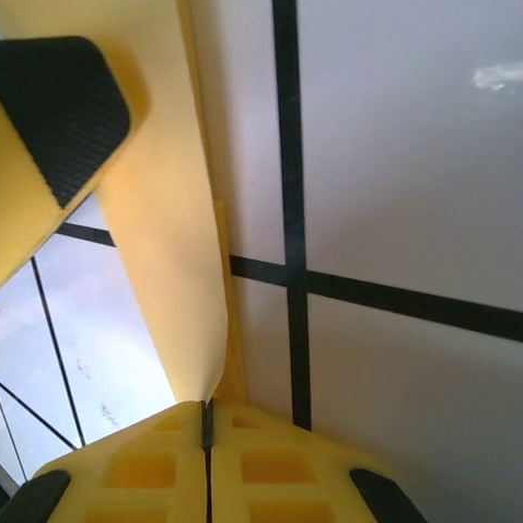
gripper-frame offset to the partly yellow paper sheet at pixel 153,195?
1.1cm left, 4.7cm up, 1.4cm forward
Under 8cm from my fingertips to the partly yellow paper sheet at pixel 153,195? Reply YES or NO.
YES
